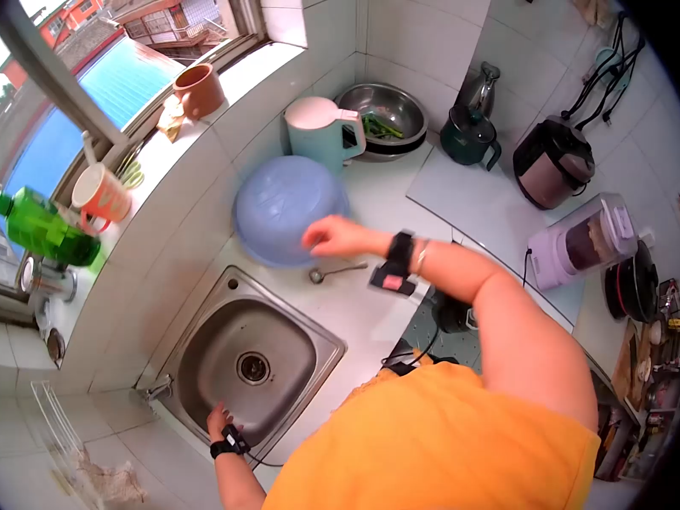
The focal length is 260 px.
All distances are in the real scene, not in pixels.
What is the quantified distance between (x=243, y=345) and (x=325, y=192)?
1.810 feet

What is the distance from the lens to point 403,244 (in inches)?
15.29

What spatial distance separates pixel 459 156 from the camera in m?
0.762

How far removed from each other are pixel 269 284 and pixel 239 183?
28.0cm

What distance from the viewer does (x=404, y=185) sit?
75.9cm

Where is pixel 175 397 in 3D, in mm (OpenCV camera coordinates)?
(-470, 419, 568)

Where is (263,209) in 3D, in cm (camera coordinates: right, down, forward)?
(-15.8, -9.6, 52.1)

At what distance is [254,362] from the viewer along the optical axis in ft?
2.491

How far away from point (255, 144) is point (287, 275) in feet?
1.162

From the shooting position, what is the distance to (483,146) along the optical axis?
0.753 m

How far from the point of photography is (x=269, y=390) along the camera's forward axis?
0.722 m

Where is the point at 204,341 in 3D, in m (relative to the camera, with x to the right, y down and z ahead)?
(-0.442, 0.288, 0.745)

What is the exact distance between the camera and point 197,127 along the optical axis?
0.413 m

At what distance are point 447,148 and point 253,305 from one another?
823 mm

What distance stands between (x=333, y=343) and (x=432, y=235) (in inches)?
16.02

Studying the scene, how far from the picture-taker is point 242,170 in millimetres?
592

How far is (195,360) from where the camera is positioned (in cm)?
72.5

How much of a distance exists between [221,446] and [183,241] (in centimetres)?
47.1
